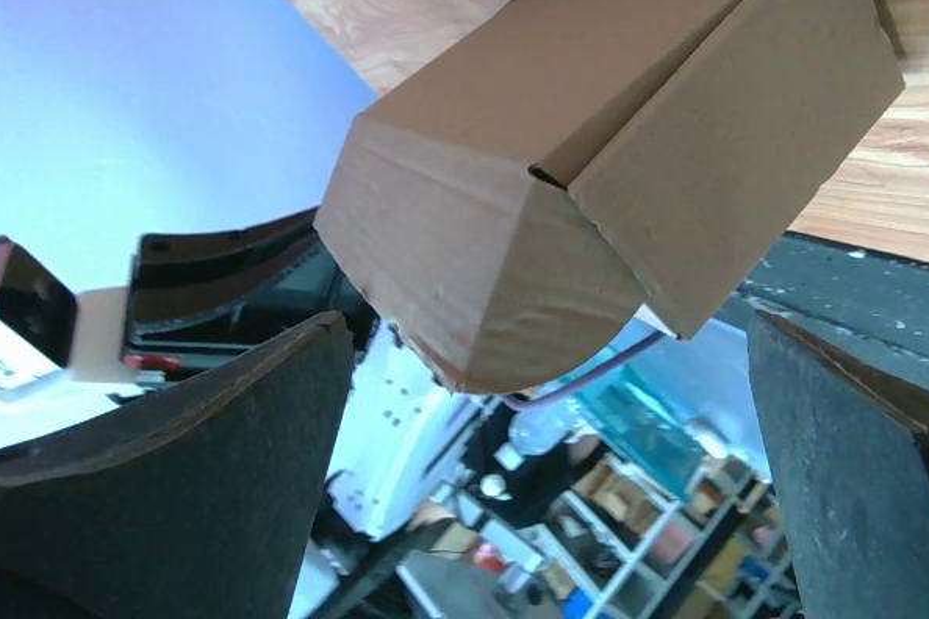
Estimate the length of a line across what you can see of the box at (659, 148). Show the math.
Real size ~ 18.8 cm
Edge pixels: (333, 254), (899, 71)
Apparent size = sqrt((899 - 333)**2 + (254 - 71)**2) = 595 px
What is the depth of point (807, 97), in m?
0.161
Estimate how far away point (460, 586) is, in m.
0.869
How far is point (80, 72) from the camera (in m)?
0.630
